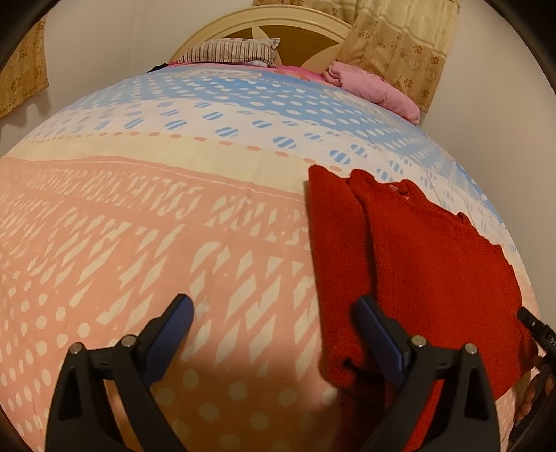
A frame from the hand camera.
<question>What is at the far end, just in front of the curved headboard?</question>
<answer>It is a striped pillow.</answer>
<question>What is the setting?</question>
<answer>It is a bedroom, with things lying on a bed.</answer>
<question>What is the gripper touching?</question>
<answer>A red piece of cloth</answer>
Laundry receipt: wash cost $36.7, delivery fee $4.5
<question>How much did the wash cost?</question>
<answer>The wash cost $36.7.</answer>
<question>What is the direct line distance between the pink pillow near (379, 87) and the patterned bedspread near (139, 226)? Measure in meters. Answer in JSON.</question>
<answer>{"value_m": 1.250}</answer>
<question>Depth reading at the pink pillow near (379, 87)? Measure in meters. Answer in JSON.</question>
<answer>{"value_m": 0.818}</answer>
